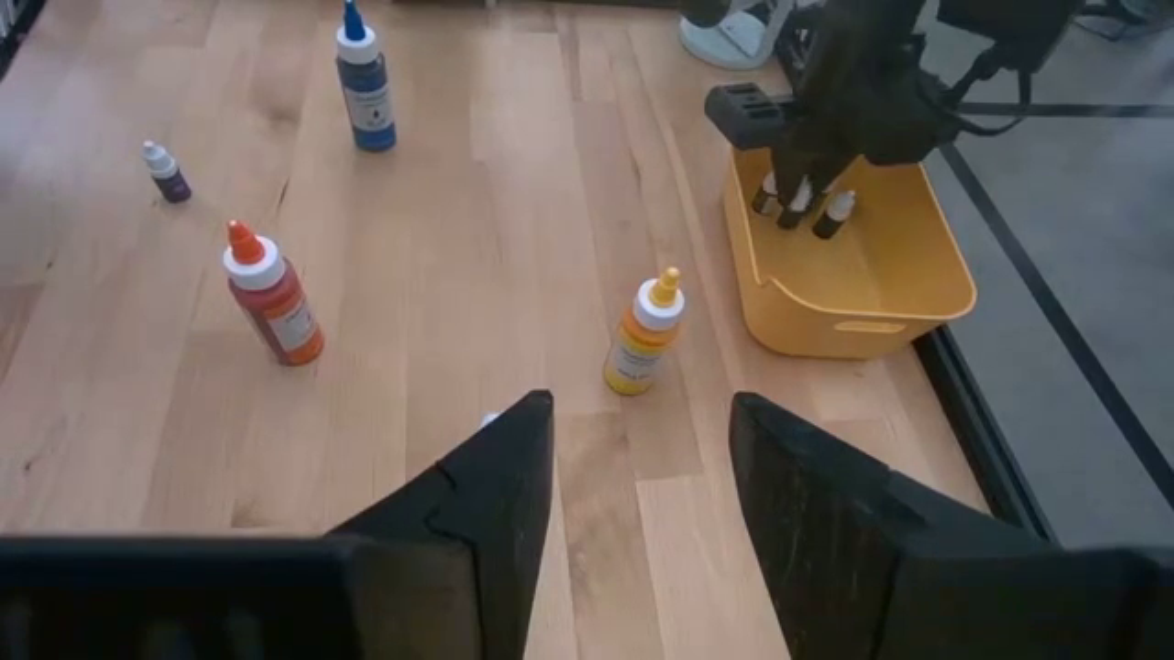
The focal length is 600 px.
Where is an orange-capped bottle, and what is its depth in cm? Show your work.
Pixel: (263, 277)
Edge pixels: (244, 309), (294, 275)
Size in the image = √((294 − 244)² + (309 − 275)²) = 60 px
Actual size ≈ 3.3 cm
Distance = focal length × actual size ÷ size in the image = 600 × 3.3 ÷ 60 = 33.0 cm
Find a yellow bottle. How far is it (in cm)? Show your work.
Pixel: (646, 332)
Edge pixels: (624, 319), (670, 342)
Size in the image = √((670 − 624)² + (342 − 319)²) = 51 px
Actual size ≈ 3.0 cm
Distance = focal length × actual size ÷ size in the image = 600 × 3.0 ÷ 51 = 35.3 cm
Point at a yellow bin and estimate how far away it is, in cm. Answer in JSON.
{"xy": [850, 294], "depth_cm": 47.8}
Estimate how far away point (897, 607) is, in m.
0.057
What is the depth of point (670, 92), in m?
0.592
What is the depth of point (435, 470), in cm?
7.5
